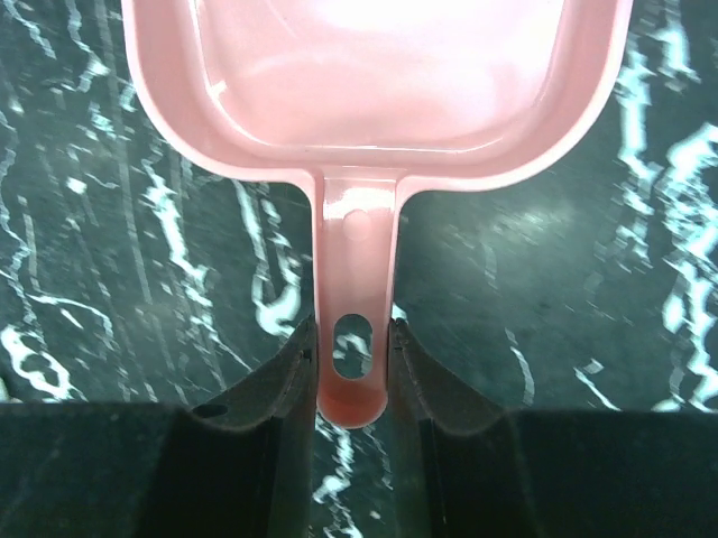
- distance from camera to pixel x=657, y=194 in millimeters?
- Around 173 millimetres
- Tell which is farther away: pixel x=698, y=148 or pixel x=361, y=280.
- Pixel x=698, y=148
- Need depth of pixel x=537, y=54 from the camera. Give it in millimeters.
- Around 145 millimetres
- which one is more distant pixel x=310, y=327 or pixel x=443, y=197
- Pixel x=443, y=197
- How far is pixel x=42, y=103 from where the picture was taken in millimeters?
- Around 175 millimetres
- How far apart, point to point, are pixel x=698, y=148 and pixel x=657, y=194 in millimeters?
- Around 21 millimetres
